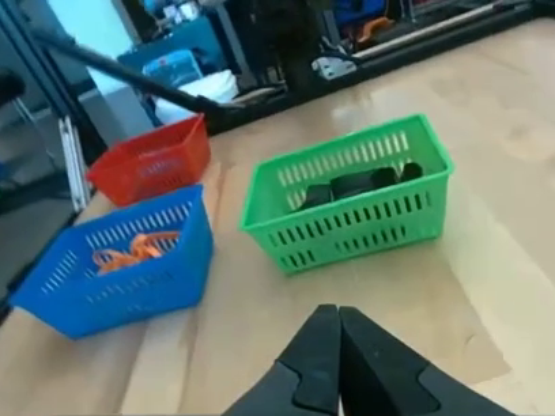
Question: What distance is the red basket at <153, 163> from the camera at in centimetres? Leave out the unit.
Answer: 54.5

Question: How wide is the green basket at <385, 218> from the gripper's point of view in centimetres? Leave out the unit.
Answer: 14.8

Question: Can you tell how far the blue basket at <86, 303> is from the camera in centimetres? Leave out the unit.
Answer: 34.1

